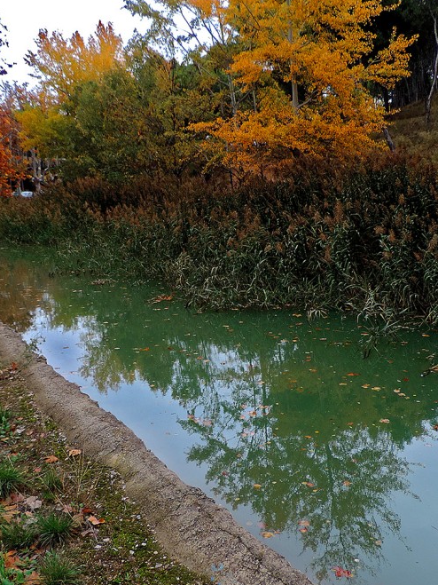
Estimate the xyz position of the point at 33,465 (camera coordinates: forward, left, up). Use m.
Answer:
(4.60, 1.64, -1.52)

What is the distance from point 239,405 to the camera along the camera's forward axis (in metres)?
6.46

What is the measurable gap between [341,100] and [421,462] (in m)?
11.4

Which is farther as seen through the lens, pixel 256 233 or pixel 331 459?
pixel 256 233

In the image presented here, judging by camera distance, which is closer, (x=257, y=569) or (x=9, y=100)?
(x=257, y=569)

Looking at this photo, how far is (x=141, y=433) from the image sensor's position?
19.5 feet

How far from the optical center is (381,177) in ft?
31.5

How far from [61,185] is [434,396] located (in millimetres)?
21128

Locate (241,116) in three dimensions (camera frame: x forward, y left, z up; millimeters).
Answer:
(15861, -602, 4877)

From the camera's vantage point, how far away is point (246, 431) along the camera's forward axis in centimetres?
576

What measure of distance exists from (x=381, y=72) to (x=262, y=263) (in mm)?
7610

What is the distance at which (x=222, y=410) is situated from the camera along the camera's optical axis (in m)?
6.37

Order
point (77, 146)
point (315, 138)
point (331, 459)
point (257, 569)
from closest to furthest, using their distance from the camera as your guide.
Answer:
1. point (257, 569)
2. point (331, 459)
3. point (315, 138)
4. point (77, 146)

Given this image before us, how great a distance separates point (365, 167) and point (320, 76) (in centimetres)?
476

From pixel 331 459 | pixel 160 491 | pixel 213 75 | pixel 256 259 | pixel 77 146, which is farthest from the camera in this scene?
pixel 77 146

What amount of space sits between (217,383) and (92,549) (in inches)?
153

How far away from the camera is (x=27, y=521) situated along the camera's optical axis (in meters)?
3.75

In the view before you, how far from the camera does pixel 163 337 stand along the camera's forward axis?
365 inches

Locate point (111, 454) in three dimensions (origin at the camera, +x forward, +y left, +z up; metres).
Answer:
(4.64, 0.95, -1.43)

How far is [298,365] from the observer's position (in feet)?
24.4

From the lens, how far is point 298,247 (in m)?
9.84

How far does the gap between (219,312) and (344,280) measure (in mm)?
2335

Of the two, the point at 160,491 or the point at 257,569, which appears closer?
the point at 257,569
